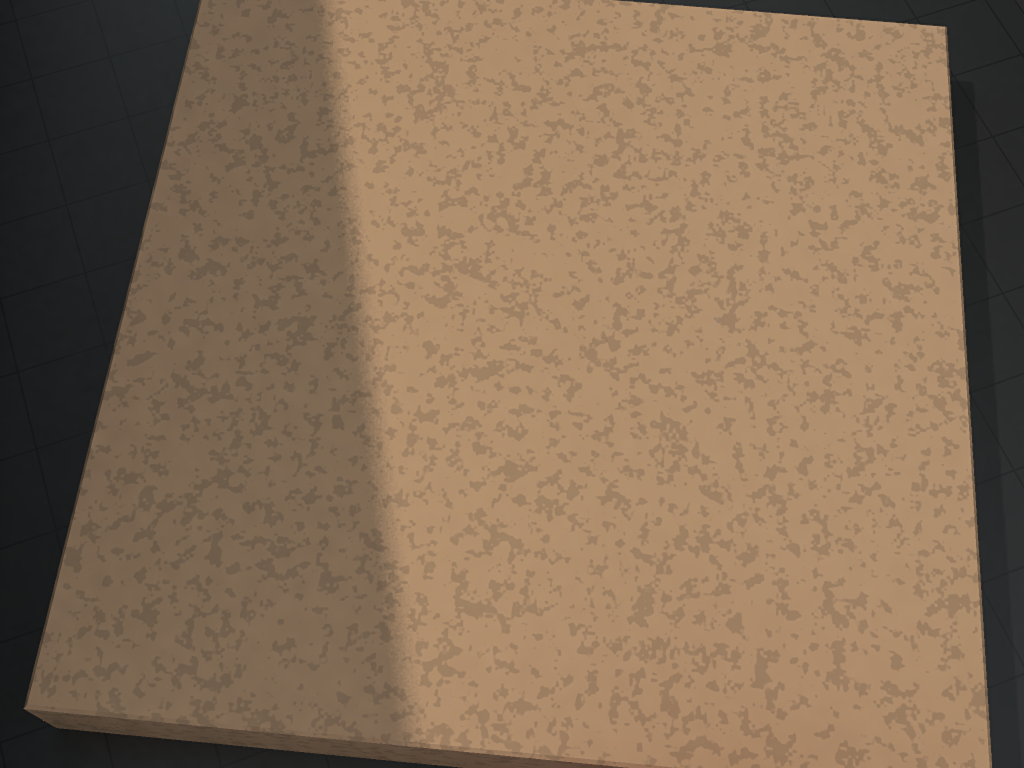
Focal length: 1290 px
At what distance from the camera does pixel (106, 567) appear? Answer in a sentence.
The range from the camera to pixel (106, 567) is 27.4 cm.
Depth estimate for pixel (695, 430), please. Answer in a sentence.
From the viewpoint of this photo, pixel (695, 430) is 28.8 cm away.
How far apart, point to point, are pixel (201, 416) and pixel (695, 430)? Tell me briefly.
Straight-line distance, pixel (201, 416) to pixel (695, 430): 11.0 cm.
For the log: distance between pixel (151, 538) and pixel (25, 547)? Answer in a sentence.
Pixel (151, 538) and pixel (25, 547) sit about 4.3 cm from each other.
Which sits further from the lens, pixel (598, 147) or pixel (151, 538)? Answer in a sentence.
Between pixel (598, 147) and pixel (151, 538), the one that lies farther from the camera is pixel (598, 147).
